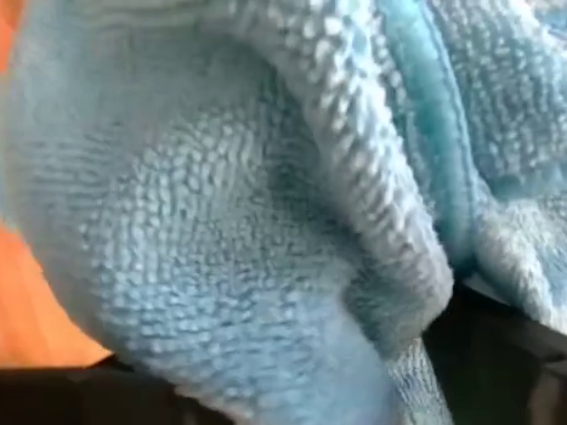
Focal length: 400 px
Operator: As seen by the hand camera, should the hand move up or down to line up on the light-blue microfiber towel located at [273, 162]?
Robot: up
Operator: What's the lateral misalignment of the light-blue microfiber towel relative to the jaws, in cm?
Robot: left by 1.6 cm
